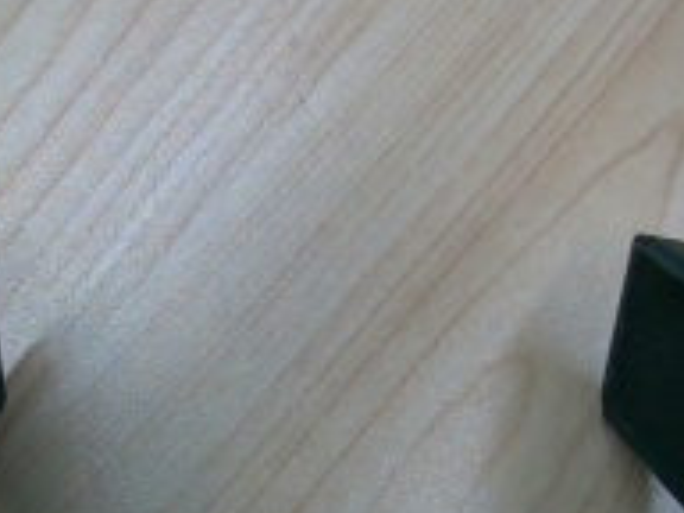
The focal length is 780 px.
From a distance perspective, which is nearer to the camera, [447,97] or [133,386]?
[133,386]

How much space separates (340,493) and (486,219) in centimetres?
4.6

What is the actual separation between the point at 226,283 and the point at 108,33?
0.05 meters

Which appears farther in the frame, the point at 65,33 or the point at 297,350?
the point at 65,33

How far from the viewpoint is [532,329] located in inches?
4.38

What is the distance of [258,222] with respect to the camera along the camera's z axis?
0.11 meters

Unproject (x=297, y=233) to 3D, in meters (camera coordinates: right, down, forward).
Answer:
(-0.007, -0.003, 0.114)

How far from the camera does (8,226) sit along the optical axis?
4.31 inches

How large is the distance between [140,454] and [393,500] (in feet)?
0.11

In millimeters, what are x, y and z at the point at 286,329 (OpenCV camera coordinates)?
(-8, 10, 107)

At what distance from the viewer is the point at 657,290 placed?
0.288 feet

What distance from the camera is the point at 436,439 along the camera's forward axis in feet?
0.34

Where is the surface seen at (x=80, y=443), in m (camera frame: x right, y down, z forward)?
(-0.034, 0.024, 0.097)

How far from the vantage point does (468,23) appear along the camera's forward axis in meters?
0.14

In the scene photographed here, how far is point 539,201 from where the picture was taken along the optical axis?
0.12 m

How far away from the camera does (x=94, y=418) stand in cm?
9.8

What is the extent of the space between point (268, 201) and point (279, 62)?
0.03 metres

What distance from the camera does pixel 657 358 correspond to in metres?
0.09

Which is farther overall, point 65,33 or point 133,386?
point 65,33

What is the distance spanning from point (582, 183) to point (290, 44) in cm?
5.1

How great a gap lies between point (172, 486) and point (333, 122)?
6.1cm
